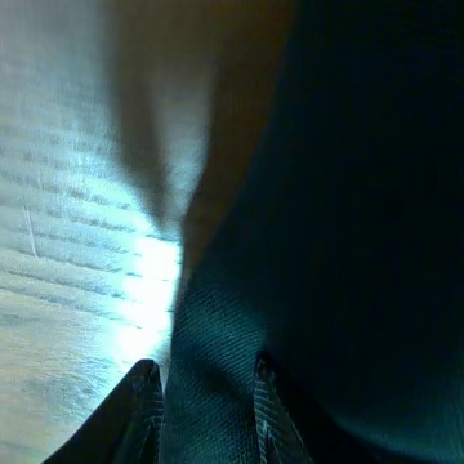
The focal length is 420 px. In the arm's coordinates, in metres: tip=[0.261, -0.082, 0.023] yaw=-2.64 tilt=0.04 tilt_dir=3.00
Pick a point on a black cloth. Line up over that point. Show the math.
Black cloth: at (409, 263)
Spot straight below the gripper: (202, 298)
Error right in the image: about 0.056 m
Error up in the image: about 0.014 m
Image right, in the arm's axes = (cos(yaw), sin(yaw)) = (cos(-2.64), sin(-2.64)) = (-0.877, -0.481)
Image up, in the arm's axes = (-sin(yaw), cos(yaw)) = (0.481, -0.877)
Move = error right * image right + error up * image up = 0.056 * (-0.877, -0.481) + 0.014 * (0.481, -0.877) = (-0.042, -0.039) m
Target = tip + move = (0.261, -0.082) + (-0.042, -0.039) = (0.219, -0.121) m
Length of the move = sqrt((-0.042)^2 + (-0.039)^2) = 0.057 m
Lined up already (within 0.02 m)? 0.057 >= 0.02, so no
